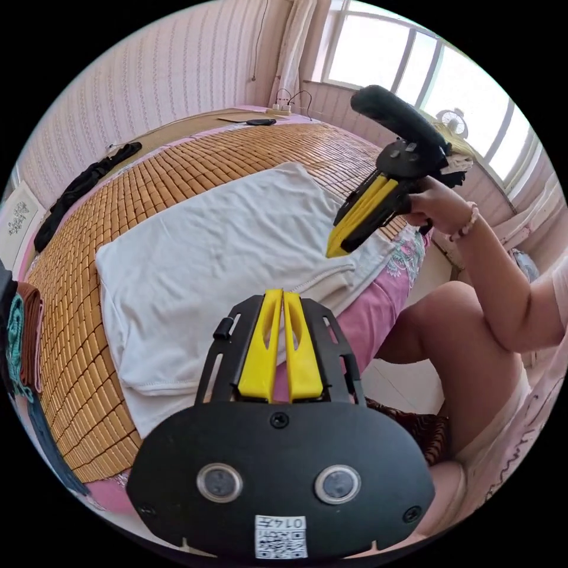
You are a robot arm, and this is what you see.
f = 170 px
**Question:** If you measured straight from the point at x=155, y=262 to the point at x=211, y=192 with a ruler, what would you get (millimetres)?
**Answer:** 203 mm

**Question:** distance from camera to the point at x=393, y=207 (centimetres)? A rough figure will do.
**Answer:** 12 cm

